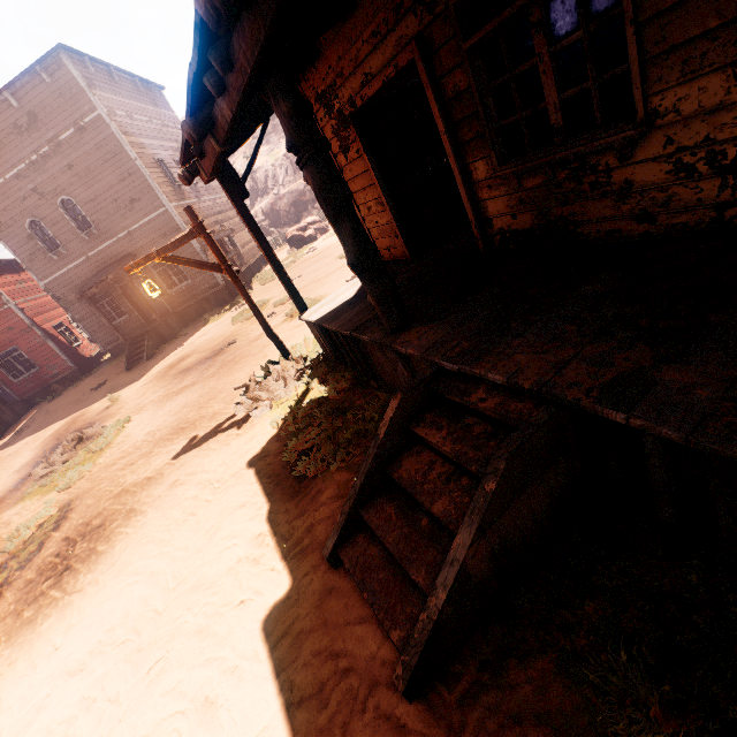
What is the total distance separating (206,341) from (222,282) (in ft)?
18.7

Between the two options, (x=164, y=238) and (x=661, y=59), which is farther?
(x=164, y=238)

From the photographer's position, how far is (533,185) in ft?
12.0

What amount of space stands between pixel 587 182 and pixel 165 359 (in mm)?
15166

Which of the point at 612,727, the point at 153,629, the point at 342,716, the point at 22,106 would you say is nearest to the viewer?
the point at 612,727

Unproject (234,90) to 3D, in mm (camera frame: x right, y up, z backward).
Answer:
(-1047, 2171, -2877)

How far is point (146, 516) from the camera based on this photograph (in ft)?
17.6

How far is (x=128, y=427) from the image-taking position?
9.45 meters

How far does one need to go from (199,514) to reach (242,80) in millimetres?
4658

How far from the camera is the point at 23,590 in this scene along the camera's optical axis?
530cm

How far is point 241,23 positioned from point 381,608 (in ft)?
12.6

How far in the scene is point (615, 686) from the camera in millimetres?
1769

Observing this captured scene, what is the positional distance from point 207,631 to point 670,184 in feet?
17.2

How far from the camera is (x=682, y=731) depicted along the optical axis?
1542 millimetres

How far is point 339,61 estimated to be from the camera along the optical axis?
4.77 metres

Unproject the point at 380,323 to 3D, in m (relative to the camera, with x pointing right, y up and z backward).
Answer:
(0.14, 0.55, -4.42)

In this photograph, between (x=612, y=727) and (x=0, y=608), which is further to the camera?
(x=0, y=608)

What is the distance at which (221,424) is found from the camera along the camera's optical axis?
686 cm

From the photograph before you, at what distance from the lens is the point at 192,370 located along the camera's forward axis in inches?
446

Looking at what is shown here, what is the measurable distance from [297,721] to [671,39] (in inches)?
194

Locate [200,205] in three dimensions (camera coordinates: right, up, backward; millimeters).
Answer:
(-8945, 8699, -19672)

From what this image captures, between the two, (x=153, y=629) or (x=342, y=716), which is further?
(x=153, y=629)

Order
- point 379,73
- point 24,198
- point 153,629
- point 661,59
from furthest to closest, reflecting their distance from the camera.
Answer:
point 24,198
point 379,73
point 153,629
point 661,59
